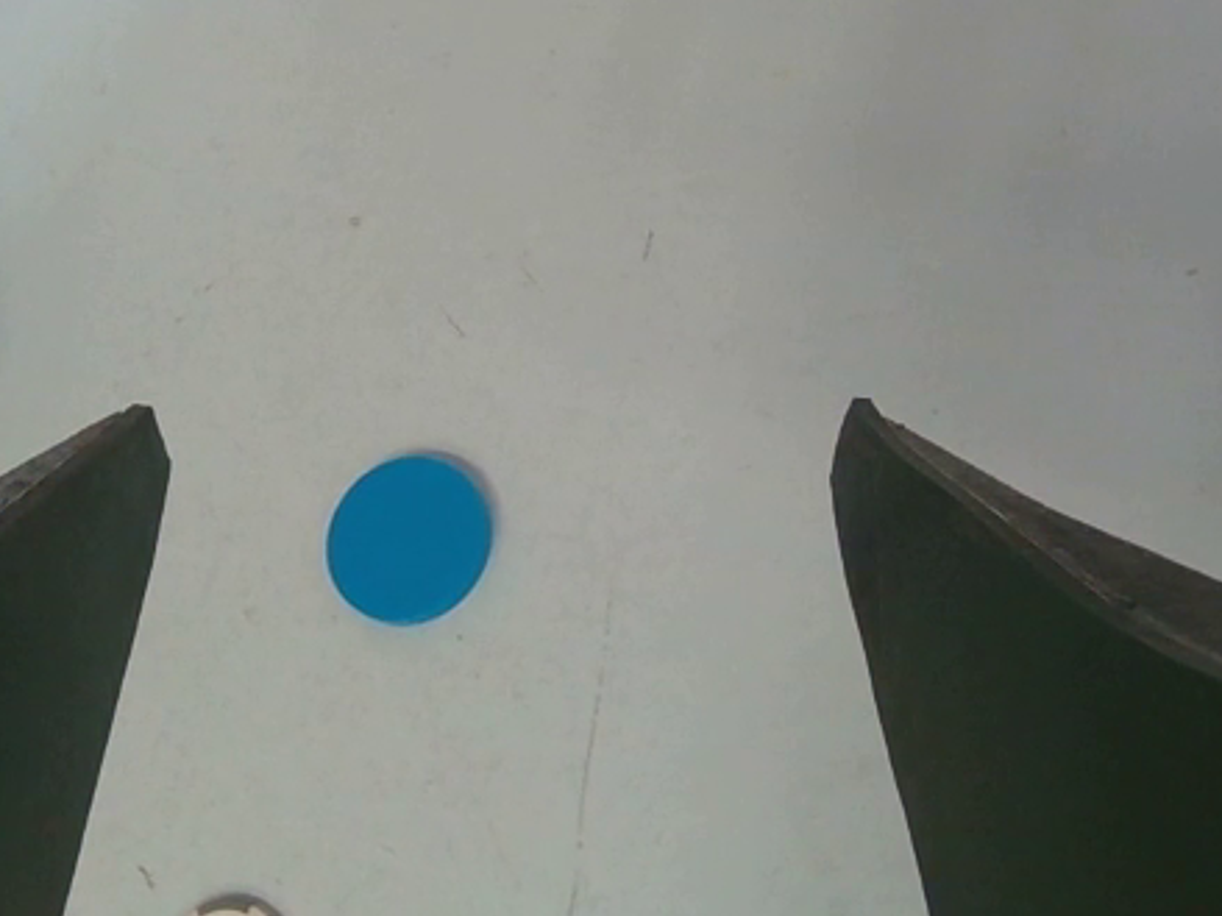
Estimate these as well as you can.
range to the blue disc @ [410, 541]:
35.4 cm
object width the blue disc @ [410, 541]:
5.0 cm
